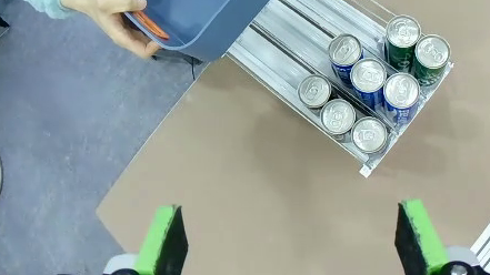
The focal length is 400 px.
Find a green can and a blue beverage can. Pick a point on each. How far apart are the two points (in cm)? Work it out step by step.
Green can: pixel (405, 28), depth: about 56.7 cm
Blue beverage can: pixel (368, 72), depth: about 56.1 cm
Offset in the image plane: about 8.7 cm
Depth offset = 56.7 - 56.1 = 0.6 cm
Straight-line distance = sqrt(offset in the image plane^2 + depth offset^2) = sqrt(8.7^2 + 0.6^2) = 8.7 cm
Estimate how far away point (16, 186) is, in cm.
185.5
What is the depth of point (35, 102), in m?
1.973
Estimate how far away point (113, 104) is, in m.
1.846
